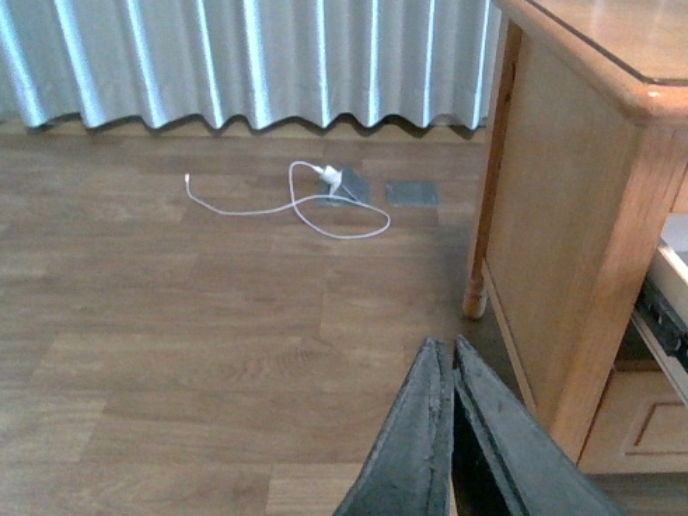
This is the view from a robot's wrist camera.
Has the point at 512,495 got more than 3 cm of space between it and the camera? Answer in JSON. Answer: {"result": true}
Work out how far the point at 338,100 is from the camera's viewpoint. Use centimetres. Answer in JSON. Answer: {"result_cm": 153.3}
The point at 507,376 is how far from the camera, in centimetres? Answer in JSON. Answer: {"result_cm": 82.2}
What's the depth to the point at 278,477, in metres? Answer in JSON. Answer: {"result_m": 0.692}
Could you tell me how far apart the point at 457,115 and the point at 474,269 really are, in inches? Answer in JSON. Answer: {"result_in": 32.3}
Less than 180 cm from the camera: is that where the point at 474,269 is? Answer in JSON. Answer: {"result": true}
